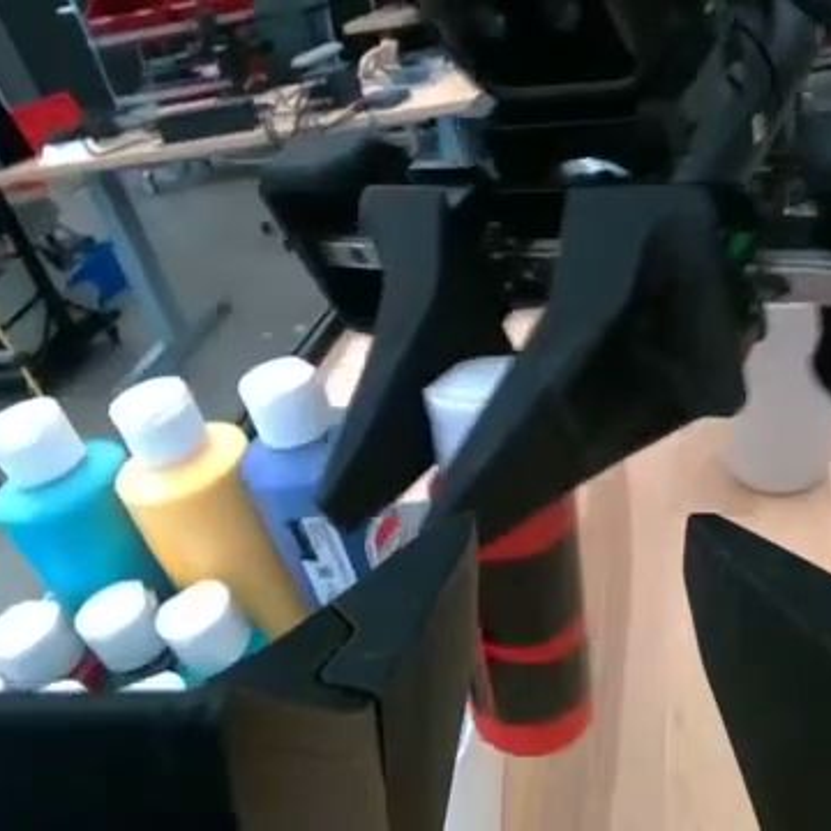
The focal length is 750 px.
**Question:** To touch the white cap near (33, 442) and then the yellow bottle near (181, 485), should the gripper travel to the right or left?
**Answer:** right

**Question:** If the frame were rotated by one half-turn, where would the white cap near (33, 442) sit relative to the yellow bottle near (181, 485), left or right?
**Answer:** right

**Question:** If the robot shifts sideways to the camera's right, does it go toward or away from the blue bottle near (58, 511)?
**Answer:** away from

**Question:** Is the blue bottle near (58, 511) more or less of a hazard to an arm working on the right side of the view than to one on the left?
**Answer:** less

